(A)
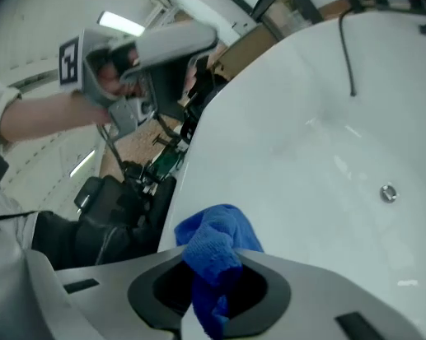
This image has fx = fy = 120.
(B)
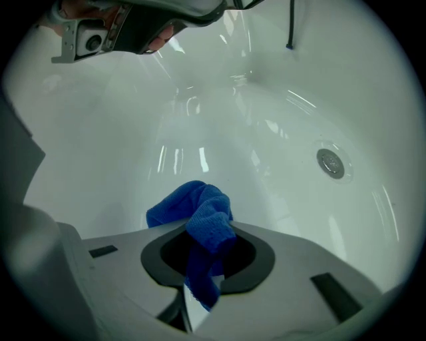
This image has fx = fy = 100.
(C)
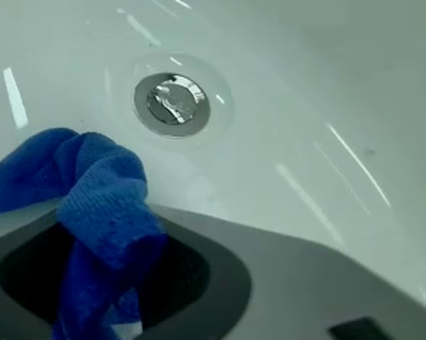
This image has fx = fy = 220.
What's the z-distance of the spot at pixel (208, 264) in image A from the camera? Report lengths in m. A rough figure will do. It's about 0.07m away.
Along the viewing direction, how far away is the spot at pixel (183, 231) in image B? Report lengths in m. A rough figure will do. The spot at pixel (183, 231) in image B sits about 0.07m away.
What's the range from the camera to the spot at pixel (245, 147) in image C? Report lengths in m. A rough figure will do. That's 0.18m.
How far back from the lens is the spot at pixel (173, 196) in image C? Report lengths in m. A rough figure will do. 0.16m, roughly.
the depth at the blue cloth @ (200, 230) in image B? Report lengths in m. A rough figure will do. 0.07m or so.
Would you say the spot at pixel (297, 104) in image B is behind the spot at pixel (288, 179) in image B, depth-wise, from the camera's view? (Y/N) Y
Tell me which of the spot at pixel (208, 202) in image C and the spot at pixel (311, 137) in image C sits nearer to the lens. Going with the spot at pixel (208, 202) in image C.
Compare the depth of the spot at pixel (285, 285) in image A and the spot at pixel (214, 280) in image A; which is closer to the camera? The spot at pixel (285, 285) in image A.
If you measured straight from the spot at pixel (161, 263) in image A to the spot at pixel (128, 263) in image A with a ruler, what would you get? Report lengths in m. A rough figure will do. Looks like 0.02m.
